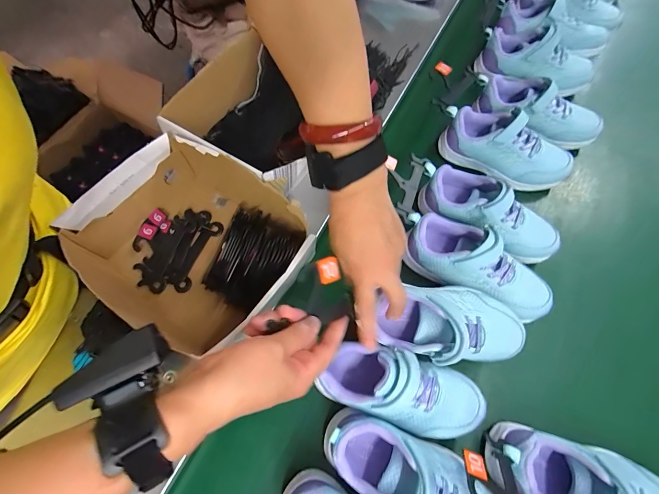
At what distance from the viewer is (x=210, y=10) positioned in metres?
0.717

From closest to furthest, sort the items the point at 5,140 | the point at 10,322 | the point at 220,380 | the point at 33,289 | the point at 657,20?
the point at 5,140 → the point at 220,380 → the point at 10,322 → the point at 33,289 → the point at 657,20

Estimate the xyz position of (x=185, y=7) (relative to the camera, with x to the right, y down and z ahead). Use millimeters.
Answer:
(-327, -545, 747)

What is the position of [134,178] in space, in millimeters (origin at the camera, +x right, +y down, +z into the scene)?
(-240, -85, 404)

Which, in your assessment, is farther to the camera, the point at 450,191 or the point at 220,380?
the point at 450,191

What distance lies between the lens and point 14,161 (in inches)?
7.35

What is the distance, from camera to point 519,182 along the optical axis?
0.489m

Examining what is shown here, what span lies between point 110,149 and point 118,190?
117.1 cm

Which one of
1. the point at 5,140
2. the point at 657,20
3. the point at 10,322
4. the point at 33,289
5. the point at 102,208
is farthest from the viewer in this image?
the point at 657,20

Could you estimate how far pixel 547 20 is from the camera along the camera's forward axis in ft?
1.742

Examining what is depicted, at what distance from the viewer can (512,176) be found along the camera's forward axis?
19.31 inches

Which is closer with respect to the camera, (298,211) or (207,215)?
(298,211)

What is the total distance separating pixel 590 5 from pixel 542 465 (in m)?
0.743

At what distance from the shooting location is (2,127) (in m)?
0.174

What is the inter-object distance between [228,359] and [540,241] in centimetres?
39.7

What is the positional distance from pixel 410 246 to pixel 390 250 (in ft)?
0.442

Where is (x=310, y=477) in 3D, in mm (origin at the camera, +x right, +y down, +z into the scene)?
(-20, 237, 337)

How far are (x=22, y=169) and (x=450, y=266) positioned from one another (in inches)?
15.38

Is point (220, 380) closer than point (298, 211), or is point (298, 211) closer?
point (220, 380)

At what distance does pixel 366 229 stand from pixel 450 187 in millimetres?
251

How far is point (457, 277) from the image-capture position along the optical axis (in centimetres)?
40.1

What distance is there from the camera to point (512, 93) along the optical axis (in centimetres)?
53.1

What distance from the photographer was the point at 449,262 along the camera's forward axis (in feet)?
1.293
